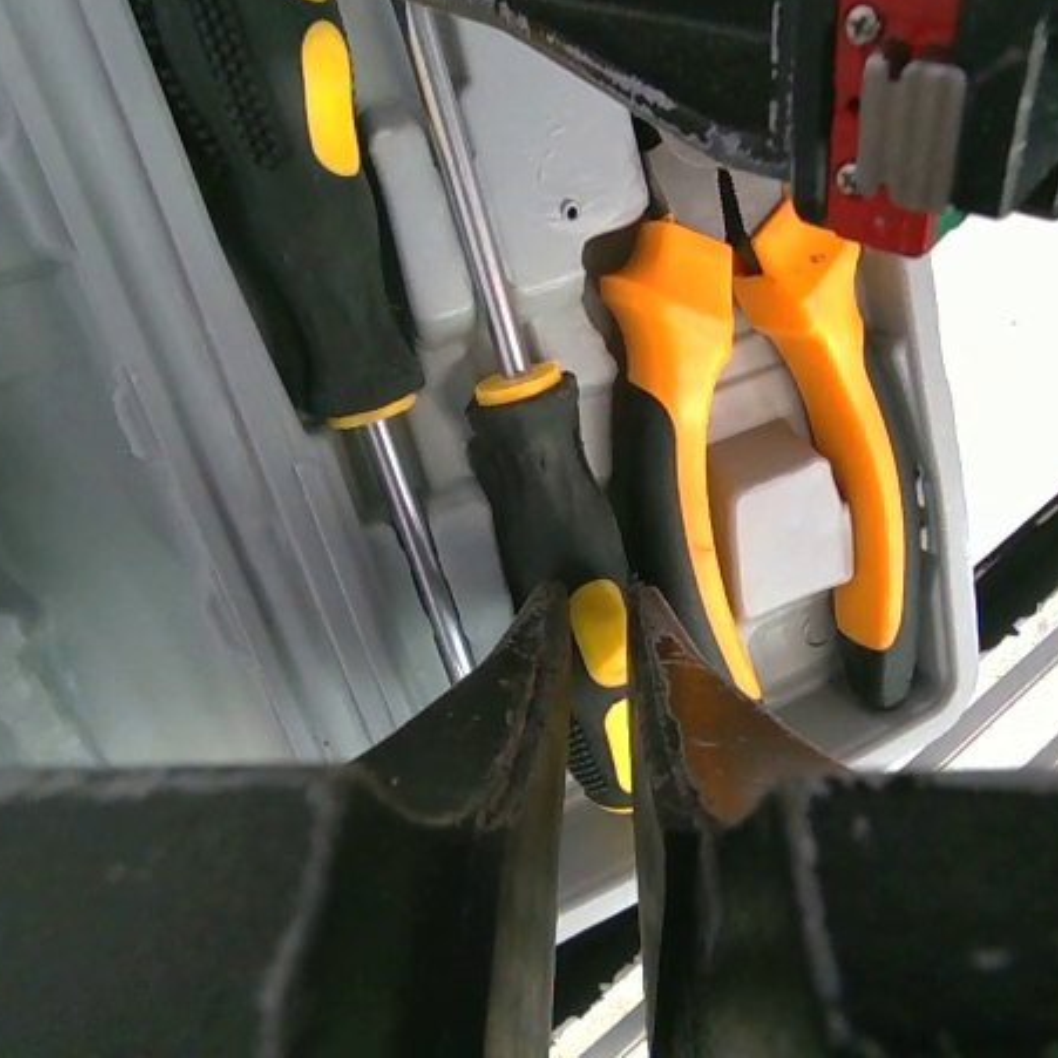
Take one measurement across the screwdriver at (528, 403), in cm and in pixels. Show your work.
Real span ~ 1.7 cm
Endpoints: (469, 421), (577, 389)
Span in pixels = sqrt((577 - 469)**2 + (421 - 389)**2) = 113 px
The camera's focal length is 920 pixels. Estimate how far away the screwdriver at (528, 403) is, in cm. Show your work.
Distance = focal length * real span / span in pixels = 920 * 1.7 / 113 = 13.8 cm
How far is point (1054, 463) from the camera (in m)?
0.222
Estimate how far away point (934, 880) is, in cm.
3.1
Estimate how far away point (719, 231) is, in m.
0.152
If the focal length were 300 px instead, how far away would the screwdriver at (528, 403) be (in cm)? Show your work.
Distance = focal length * real span / span in pixels = 300 * 1.7 / 113 = 4.5 cm
